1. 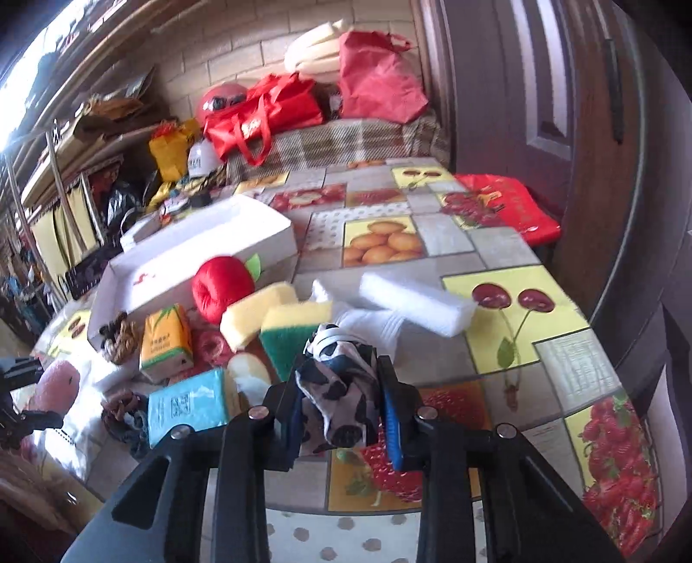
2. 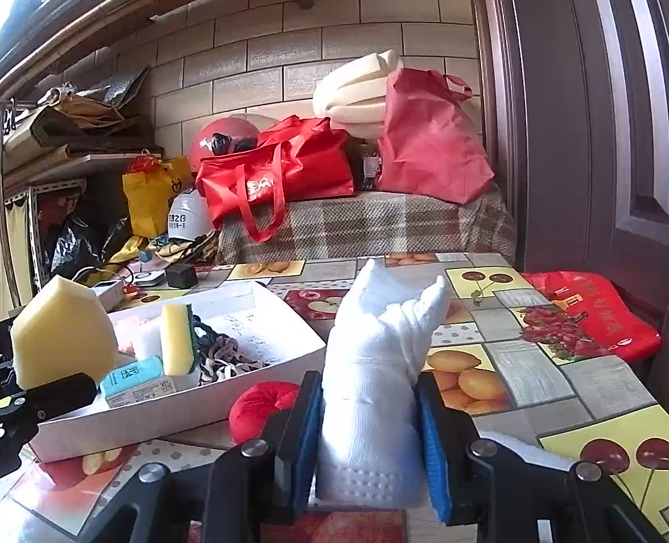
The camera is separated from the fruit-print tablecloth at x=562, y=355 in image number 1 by 15 cm.
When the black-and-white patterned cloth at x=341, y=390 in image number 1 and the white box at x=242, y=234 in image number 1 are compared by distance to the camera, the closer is the black-and-white patterned cloth.
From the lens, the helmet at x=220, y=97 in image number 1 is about 72 cm away.
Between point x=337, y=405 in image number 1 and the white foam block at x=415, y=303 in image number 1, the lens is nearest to point x=337, y=405 in image number 1.
